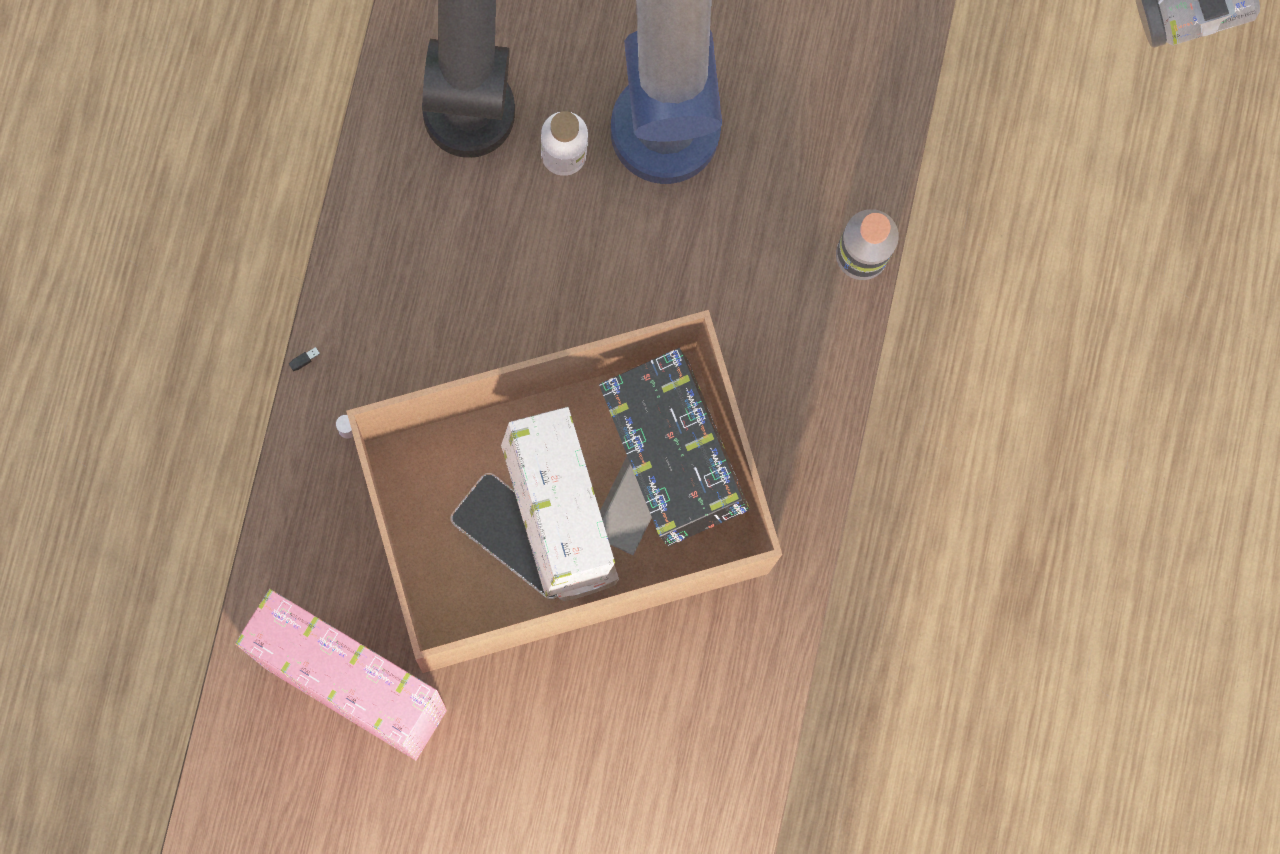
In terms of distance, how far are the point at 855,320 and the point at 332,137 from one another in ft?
3.729

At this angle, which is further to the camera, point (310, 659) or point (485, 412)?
point (485, 412)

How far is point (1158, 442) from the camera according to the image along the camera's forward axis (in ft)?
12.480

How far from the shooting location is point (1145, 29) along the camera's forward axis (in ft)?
8.892

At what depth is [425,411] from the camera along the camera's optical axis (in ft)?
9.317

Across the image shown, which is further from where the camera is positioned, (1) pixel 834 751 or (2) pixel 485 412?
(1) pixel 834 751

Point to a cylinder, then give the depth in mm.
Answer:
[344, 427], 2879 mm

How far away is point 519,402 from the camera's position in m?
2.925

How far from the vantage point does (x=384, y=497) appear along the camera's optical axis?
2.902 m

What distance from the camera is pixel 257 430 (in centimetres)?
375.9

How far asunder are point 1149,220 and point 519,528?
1342mm

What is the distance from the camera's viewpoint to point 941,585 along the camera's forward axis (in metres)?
3.759

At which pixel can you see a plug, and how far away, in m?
[303,359], 2.916 m

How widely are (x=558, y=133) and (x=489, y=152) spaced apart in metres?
0.129

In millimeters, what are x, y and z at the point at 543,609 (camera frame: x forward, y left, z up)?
(2888, 102, -193)

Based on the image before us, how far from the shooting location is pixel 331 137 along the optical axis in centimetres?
383.3

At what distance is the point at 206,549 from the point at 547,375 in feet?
3.415

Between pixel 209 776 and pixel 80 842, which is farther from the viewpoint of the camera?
pixel 80 842

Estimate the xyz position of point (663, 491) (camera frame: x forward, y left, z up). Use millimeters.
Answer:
(2730, -23, -64)
